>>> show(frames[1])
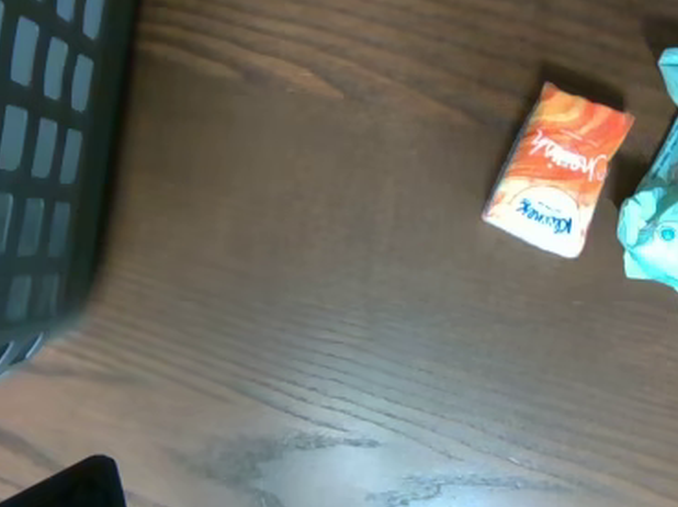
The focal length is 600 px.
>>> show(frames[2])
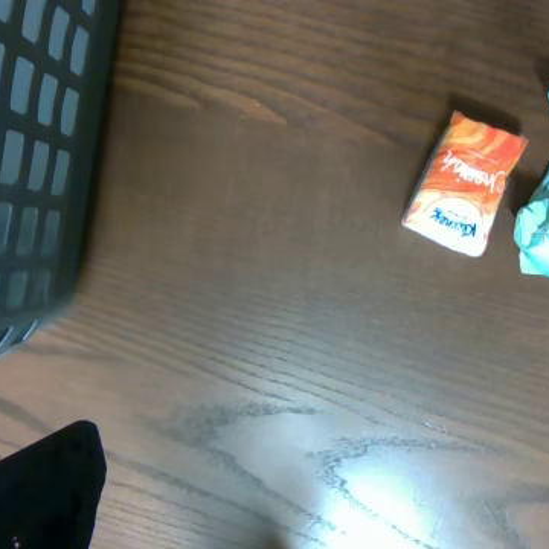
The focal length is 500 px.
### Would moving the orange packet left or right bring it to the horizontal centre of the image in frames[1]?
left

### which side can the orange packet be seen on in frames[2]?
right

